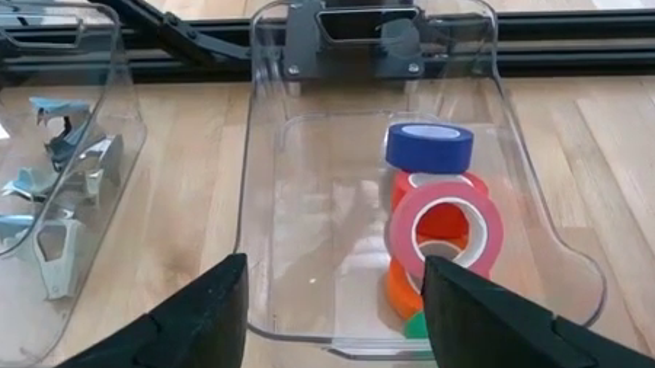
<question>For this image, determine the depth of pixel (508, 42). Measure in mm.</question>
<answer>468 mm</answer>
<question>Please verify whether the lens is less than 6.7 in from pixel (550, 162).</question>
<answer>no</answer>
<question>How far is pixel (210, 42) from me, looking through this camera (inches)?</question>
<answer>16.9 in</answer>
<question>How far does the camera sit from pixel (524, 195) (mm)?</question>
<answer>370 mm</answer>
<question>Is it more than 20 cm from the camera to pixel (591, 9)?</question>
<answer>yes</answer>
